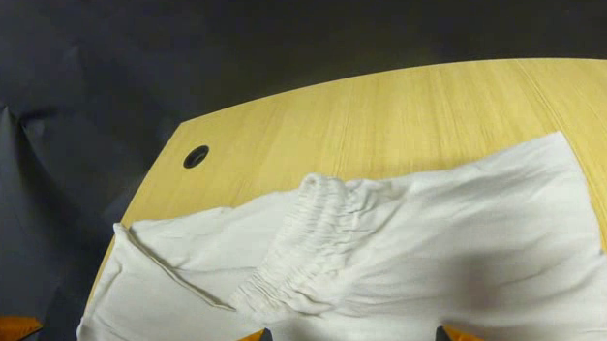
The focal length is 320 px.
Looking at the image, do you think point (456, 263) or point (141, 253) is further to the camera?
point (141, 253)

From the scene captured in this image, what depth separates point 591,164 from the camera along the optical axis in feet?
0.718

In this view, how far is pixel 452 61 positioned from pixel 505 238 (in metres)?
0.389

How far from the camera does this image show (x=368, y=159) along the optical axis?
0.378 metres

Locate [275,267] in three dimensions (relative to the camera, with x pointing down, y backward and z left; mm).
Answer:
(89, -240, 24)

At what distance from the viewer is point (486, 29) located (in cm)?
36.2

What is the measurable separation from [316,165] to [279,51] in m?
0.237

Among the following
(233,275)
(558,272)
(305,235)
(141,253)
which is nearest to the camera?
(558,272)

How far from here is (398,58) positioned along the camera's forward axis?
463 mm

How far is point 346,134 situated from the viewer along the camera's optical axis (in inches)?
17.13

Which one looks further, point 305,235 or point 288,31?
point 288,31

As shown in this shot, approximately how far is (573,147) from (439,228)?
20.7 cm

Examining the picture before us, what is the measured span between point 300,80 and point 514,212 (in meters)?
0.448

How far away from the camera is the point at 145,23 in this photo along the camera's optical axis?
0.435m

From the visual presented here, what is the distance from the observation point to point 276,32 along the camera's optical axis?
1.469ft

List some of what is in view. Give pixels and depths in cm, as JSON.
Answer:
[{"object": "elastic waistband", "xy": [307, 243], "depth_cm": 23.2}]

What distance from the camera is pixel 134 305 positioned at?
0.336m

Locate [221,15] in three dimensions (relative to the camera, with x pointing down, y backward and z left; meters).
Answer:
(-0.277, -0.424, 0.137)
